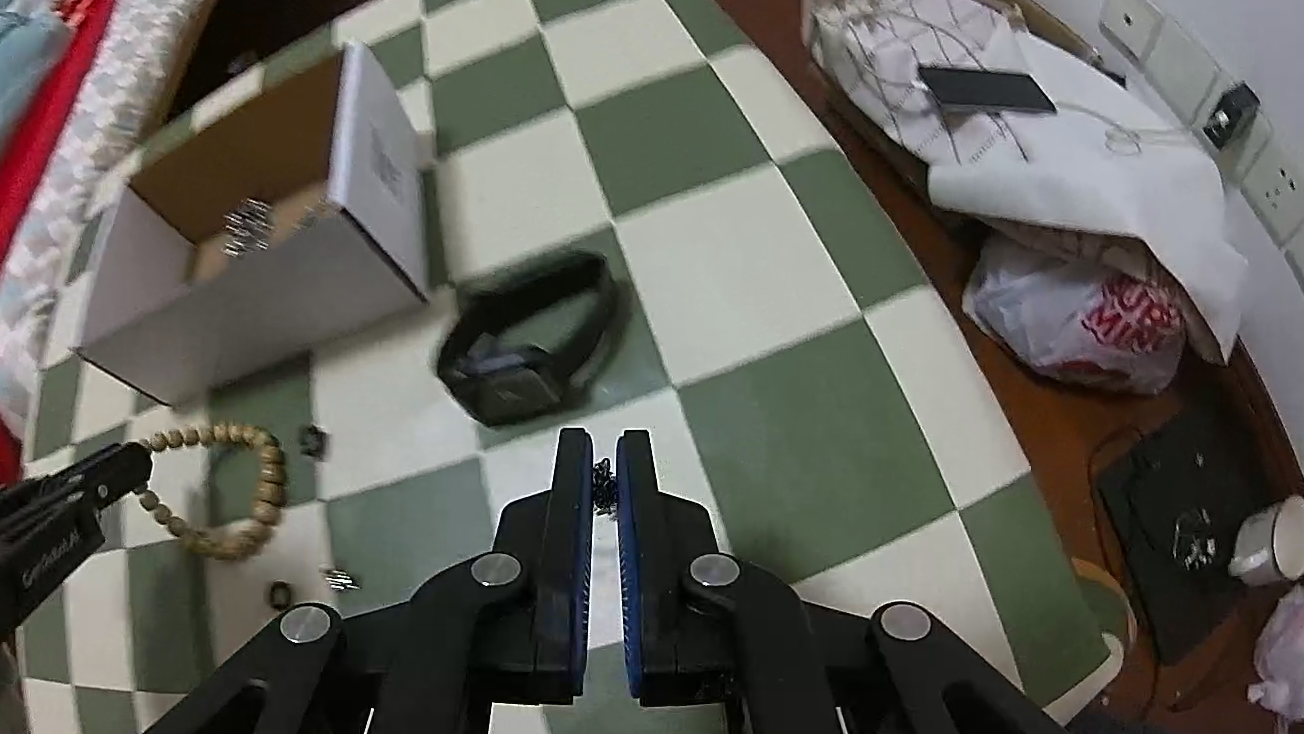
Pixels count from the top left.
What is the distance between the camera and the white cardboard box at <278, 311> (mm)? Approx. 241 millimetres.
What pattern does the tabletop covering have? It has a checkered pattern of green and cream squares.
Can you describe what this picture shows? A black gripper is over a checkered tabletop with a black watch, an open white box, a beaded bracelet and a few tiny items, while a second gripper reaches in from the left.
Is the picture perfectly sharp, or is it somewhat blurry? Somewhat blurry
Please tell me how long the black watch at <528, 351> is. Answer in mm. Approx. 76 millimetres.
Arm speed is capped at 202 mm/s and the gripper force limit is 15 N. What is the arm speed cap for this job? 202 mm/s
